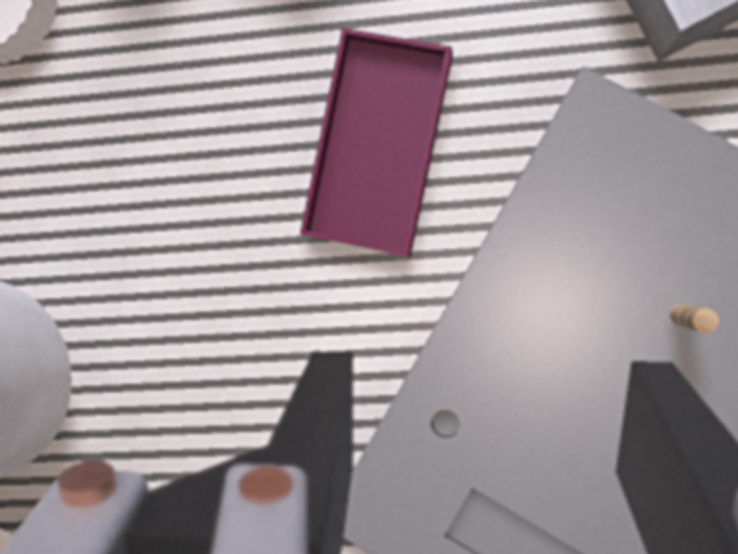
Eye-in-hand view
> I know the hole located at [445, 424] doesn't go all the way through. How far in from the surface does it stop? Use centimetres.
0.6 cm
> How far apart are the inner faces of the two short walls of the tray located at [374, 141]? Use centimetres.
6.6 cm
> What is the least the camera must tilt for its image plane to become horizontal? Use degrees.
9°
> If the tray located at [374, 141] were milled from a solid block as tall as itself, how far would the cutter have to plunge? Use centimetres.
0.8 cm
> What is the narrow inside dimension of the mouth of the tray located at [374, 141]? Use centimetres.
3.4 cm
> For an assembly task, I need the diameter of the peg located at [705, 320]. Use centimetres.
0.7 cm
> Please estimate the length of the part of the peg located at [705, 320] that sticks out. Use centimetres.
3.1 cm
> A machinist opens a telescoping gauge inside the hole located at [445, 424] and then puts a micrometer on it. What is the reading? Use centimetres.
0.9 cm
